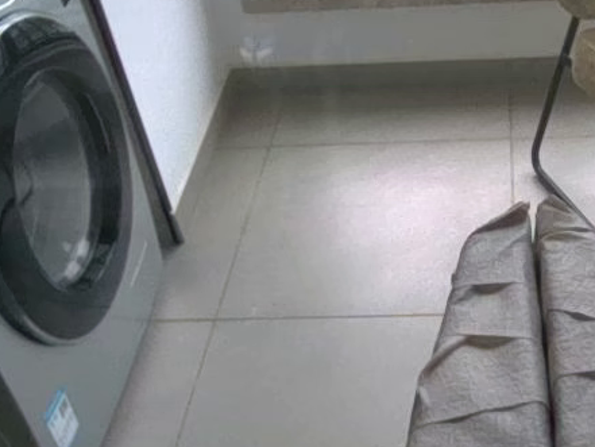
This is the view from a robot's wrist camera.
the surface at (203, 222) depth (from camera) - 6 feet
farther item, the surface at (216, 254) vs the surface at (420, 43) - the surface at (420, 43)
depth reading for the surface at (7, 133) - 4 feet
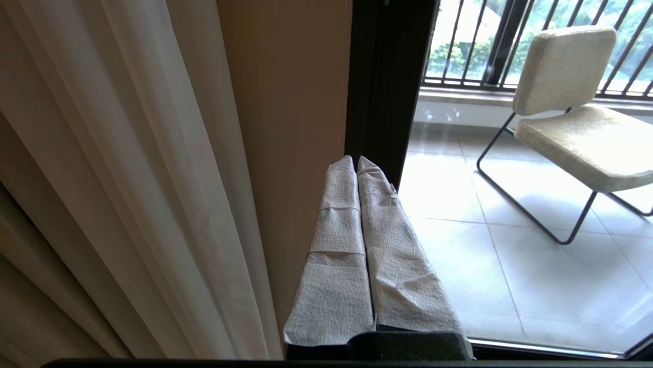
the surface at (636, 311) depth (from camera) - 4 feet
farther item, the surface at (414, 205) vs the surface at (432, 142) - the surface at (432, 142)
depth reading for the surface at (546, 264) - 5 feet
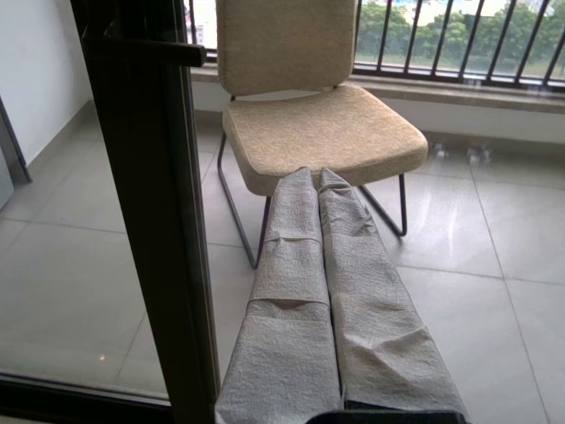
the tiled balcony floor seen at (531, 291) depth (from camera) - 5 feet
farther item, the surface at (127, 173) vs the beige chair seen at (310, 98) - the beige chair seen at (310, 98)
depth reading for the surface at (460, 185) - 6 feet
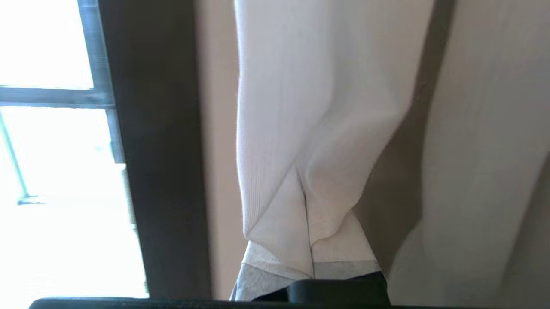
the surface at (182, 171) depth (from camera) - 1 foot
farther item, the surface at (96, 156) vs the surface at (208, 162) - the surface at (96, 156)
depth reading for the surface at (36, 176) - 7 feet
